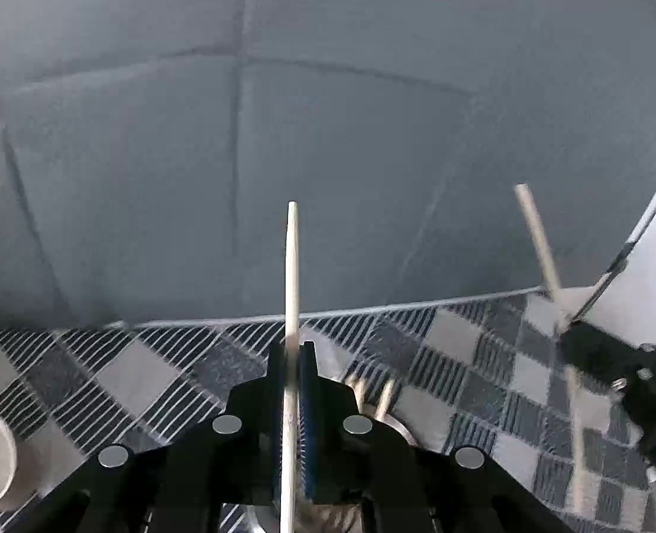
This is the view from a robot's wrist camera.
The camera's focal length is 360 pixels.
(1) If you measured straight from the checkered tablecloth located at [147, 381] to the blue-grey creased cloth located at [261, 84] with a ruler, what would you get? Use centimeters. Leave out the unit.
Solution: 32.6
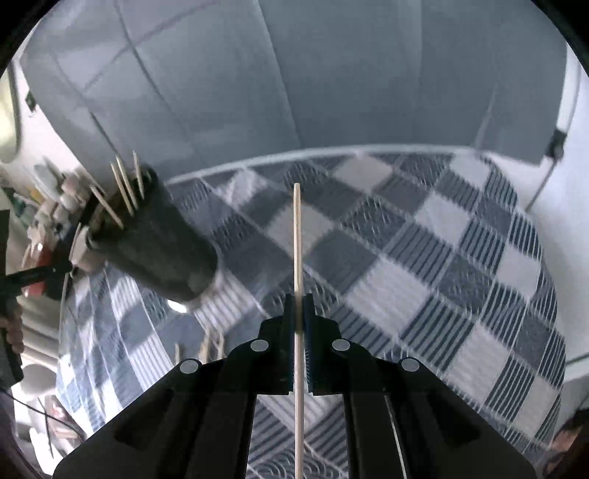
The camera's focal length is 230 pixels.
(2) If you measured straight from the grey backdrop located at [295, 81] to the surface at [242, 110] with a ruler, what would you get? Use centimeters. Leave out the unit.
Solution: 9.8
